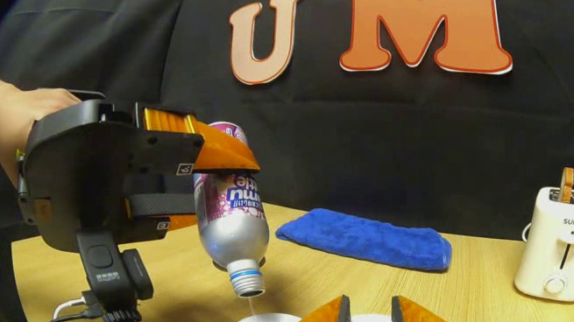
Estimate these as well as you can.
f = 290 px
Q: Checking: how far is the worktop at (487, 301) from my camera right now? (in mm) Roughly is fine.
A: 267 mm.
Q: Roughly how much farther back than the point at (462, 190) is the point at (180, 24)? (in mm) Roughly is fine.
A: 621 mm.
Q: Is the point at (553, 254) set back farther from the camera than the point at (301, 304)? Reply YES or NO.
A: NO.
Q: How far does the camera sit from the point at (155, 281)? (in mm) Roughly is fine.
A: 409 mm.
